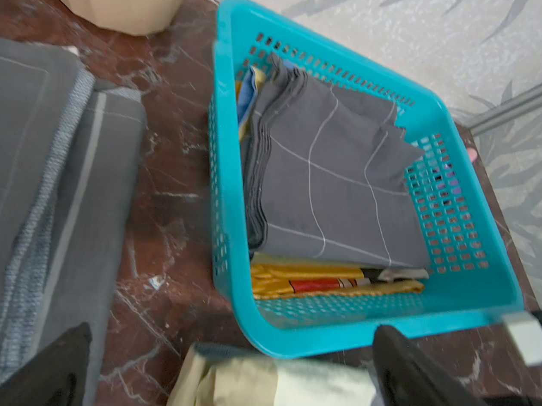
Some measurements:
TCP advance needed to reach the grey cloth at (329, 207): 18.8 cm
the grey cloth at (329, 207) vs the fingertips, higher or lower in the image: higher
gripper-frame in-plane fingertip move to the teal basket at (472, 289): 27.8 cm to the right, 16.7 cm down
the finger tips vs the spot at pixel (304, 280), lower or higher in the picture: lower
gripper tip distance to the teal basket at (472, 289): 36.9 cm
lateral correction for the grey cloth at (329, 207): right
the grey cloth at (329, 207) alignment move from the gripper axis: 10.3 cm to the right, 7.1 cm down
